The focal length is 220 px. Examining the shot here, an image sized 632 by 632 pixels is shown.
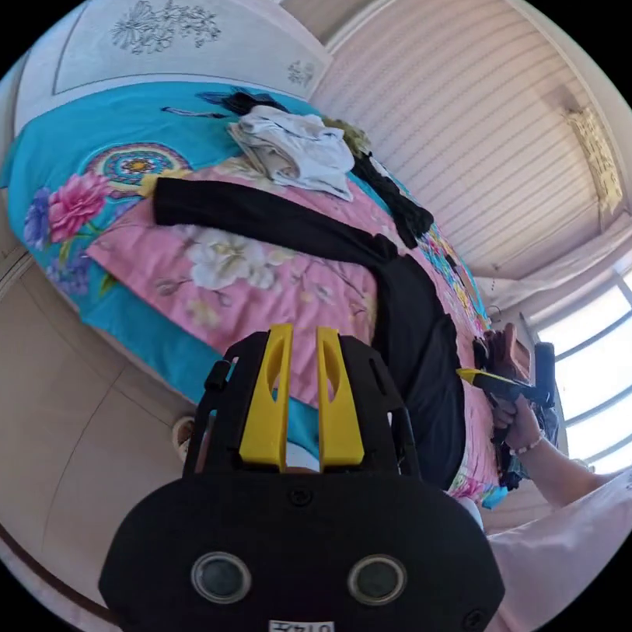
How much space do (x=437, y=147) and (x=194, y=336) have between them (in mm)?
1956

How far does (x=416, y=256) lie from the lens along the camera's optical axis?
716 millimetres

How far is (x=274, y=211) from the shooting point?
320 millimetres

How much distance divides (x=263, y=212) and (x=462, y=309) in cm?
98.5

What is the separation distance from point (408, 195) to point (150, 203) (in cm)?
165.6

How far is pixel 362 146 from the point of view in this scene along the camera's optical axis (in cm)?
97.2

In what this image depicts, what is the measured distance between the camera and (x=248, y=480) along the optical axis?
0.151ft

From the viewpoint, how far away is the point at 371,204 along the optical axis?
68.4 centimetres

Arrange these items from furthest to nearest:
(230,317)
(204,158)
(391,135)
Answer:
(391,135) → (204,158) → (230,317)

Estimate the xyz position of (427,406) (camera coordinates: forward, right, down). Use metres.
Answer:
(0.366, 0.217, 0.171)

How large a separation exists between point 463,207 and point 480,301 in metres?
0.777

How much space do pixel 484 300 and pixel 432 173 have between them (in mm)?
1208

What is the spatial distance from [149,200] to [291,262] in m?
0.221

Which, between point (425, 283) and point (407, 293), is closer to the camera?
point (407, 293)

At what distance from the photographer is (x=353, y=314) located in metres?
0.341

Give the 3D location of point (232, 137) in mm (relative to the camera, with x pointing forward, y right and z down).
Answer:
(396, -196, -428)

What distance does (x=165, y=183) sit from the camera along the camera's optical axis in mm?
231

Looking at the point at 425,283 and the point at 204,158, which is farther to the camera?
the point at 425,283

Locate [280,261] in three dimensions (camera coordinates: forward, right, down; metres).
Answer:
(0.285, -0.048, -0.073)

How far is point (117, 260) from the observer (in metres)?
0.168

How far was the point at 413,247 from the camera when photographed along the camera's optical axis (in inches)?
27.51

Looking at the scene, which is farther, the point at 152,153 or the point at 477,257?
the point at 477,257

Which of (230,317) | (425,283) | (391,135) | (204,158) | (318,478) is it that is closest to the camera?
(318,478)
